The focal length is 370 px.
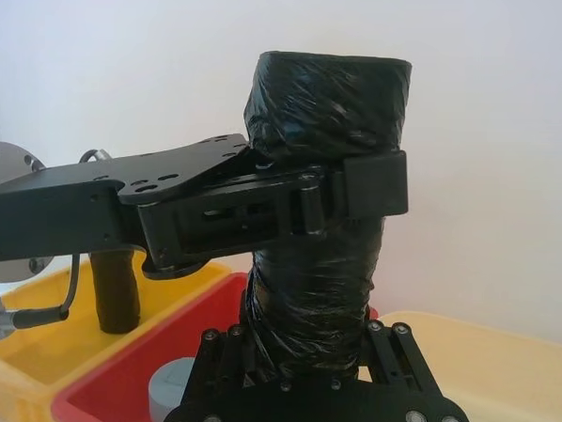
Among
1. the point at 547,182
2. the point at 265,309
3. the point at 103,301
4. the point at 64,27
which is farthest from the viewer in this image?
the point at 64,27

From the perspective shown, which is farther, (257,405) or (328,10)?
(328,10)

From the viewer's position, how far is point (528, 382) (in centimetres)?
31.8

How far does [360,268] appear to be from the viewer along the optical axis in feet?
0.384

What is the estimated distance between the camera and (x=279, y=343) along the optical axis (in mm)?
127

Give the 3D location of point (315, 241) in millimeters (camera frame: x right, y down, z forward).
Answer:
(10, 9, 107)

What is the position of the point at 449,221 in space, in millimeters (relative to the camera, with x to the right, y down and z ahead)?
(176, 11, 380)

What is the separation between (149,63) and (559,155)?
19.57 inches

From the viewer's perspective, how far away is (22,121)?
2.361 ft

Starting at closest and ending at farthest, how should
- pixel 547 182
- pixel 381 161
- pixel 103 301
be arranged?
pixel 381 161 < pixel 547 182 < pixel 103 301

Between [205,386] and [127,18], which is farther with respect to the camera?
[127,18]

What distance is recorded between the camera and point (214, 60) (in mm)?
466

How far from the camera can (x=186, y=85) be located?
49.3cm

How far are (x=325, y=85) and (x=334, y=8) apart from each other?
33.5cm

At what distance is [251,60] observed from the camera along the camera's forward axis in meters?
0.445

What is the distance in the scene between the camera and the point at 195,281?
484 millimetres

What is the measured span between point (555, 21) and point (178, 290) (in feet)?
1.606

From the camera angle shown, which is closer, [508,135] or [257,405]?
[257,405]

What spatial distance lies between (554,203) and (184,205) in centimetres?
35.8

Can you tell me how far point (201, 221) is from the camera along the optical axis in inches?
4.31

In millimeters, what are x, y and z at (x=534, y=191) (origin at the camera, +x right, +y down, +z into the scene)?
(236, -18, 337)

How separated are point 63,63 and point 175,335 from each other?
1.691 ft

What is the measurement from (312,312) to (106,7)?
23.00 inches
